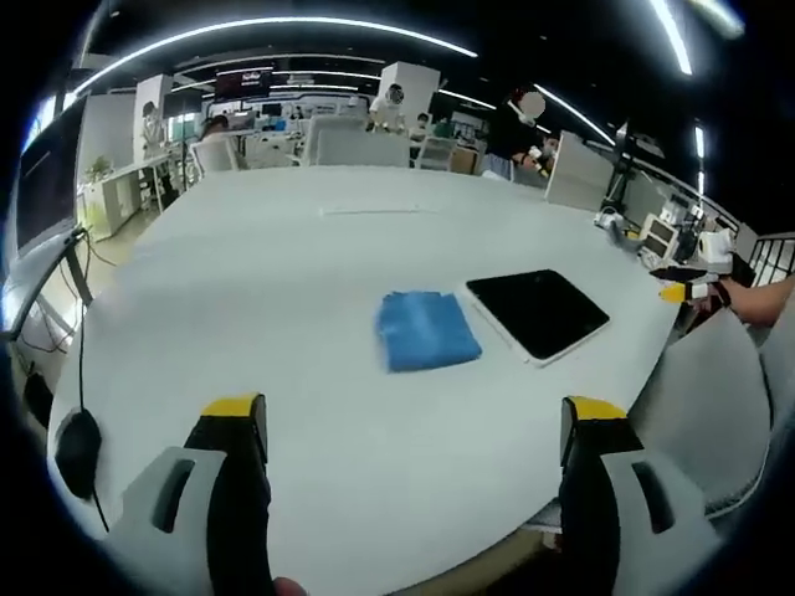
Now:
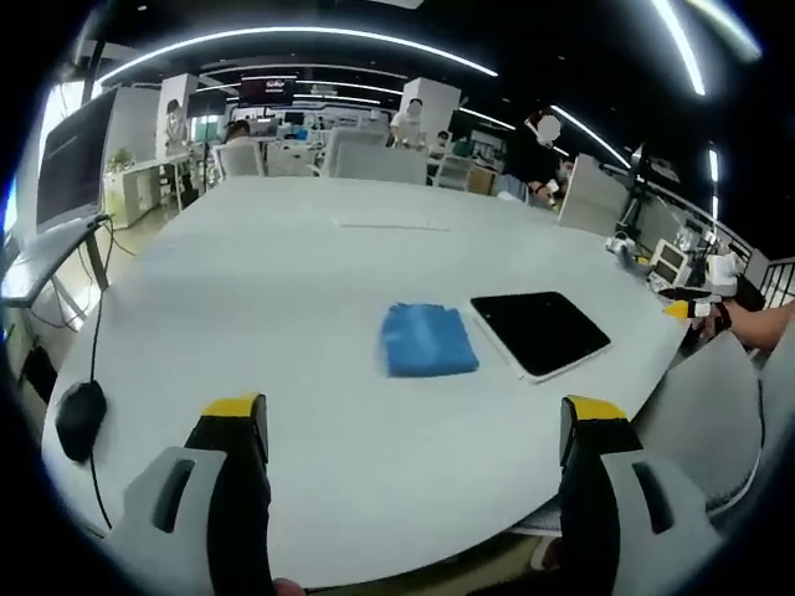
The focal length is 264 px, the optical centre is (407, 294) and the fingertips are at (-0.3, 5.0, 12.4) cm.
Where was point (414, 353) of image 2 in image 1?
[414, 344]
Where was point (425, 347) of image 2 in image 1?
[425, 338]
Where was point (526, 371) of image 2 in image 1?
[530, 355]
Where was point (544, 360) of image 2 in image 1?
[546, 342]
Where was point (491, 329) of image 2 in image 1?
[490, 313]
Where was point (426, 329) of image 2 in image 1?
[425, 318]
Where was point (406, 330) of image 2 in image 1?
[404, 321]
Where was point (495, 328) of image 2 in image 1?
[494, 311]
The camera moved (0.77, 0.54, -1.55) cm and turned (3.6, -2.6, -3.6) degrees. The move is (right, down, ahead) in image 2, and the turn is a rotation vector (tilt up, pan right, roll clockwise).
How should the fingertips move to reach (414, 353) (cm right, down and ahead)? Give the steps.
Match in image 1: (414, 344)
Lens distortion: small
With the camera's turn undone = (414, 344) rotated by (-3.6, 2.6, 3.6) degrees = (422, 362)
Shift in y = 362 − 353 = 9 px, too small to triangulate
Depth ≈ 26.9 cm
Right of the camera = (x − centre x) × depth ÷ focal length = (414 − 407) × 26.9 ÷ 264 = 0.7 cm
Down from the camera = (y − centre y) × depth ÷ focal length = (353 − 294) × 26.9 ÷ 264 = 6.0 cm
Offset = (right, down, depth) − fingertips = (0.7, 6.0, 26.9) − (-0.3, 5.0, 12.4) = (1.0, 1.0, 14.5) cm
Between the fingers? no
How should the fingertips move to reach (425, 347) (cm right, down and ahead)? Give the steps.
Match in image 1: (425, 338)
Lens distortion: too large to triangulate
Depth ≈ 27.6 cm
Right of the camera ≈ 1.9 cm
Down from the camera ≈ 5.7 cm
Offset = (right, down, depth) − fingertips = (1.9, 5.7, 27.6) − (-0.3, 5.0, 12.4) = (2.2, 0.7, 15.2) cm
Between the fingers? no
